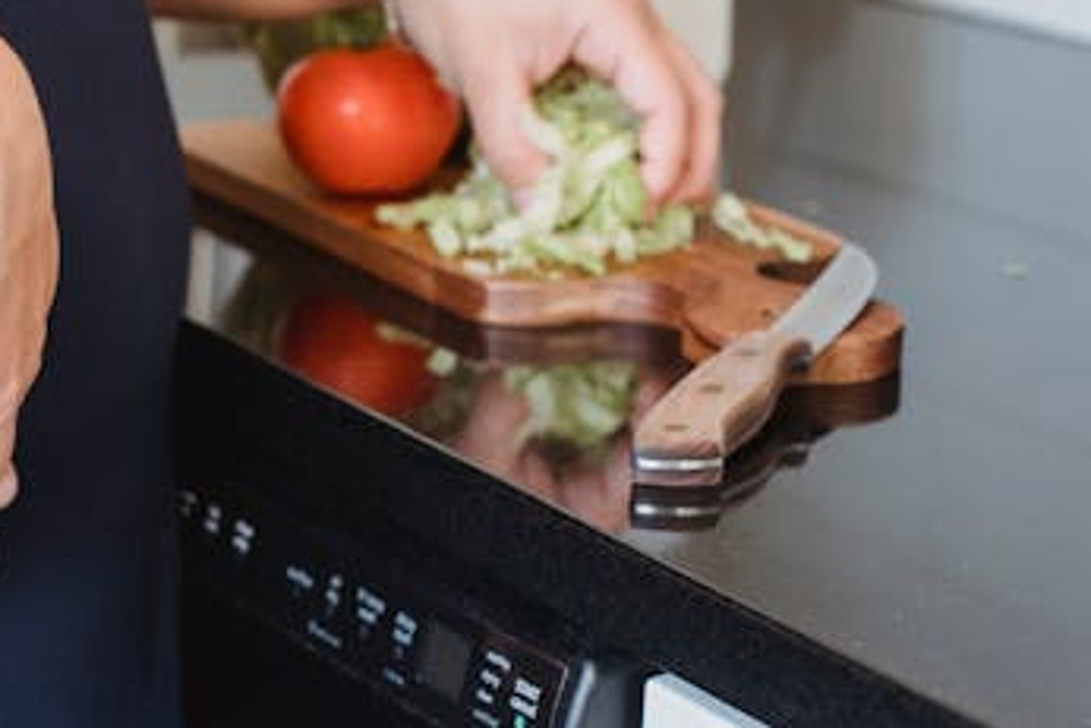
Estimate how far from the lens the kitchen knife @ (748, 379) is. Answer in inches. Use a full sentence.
Looking through the camera, the kitchen knife @ (748, 379) is about 63.9 inches away.
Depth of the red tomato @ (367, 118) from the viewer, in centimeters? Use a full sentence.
The red tomato @ (367, 118) appears at a camera distance of 183.7 centimeters.
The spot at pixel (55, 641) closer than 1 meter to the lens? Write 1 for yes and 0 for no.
0
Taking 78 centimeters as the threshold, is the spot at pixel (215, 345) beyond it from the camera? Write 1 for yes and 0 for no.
1
